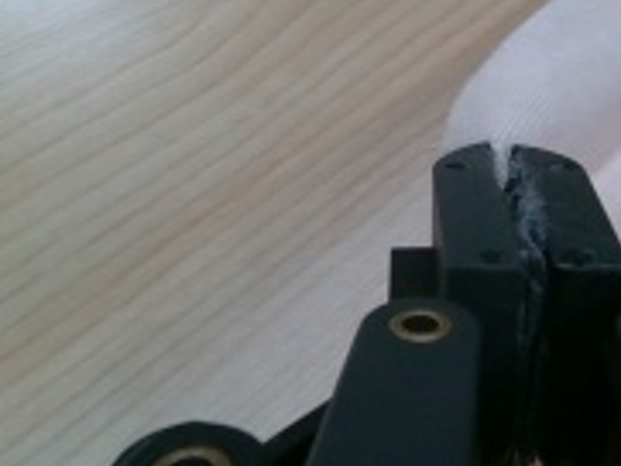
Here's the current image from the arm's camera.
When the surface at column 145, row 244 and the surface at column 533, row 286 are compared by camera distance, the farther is the surface at column 145, row 244.
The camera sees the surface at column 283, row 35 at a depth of 20 centimeters.
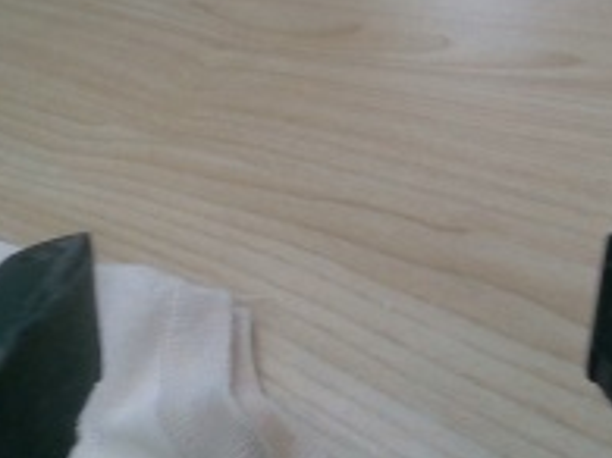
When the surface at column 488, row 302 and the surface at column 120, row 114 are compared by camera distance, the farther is the surface at column 120, row 114.
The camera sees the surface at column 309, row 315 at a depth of 19 centimeters.
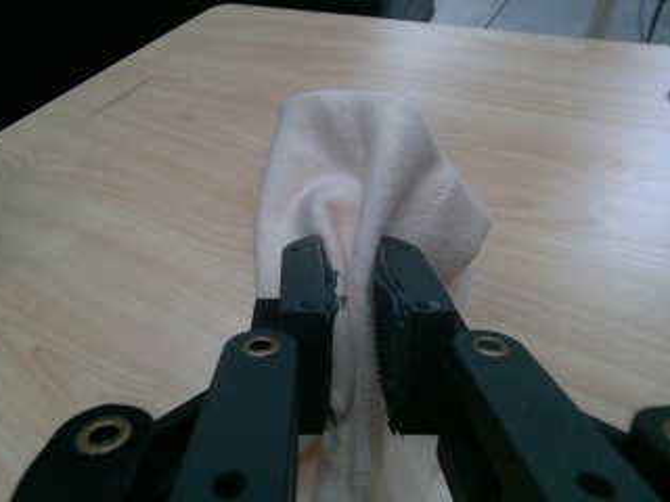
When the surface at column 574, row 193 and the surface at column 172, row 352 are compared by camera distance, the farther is the surface at column 574, row 193.
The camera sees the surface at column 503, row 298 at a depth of 24 centimeters.
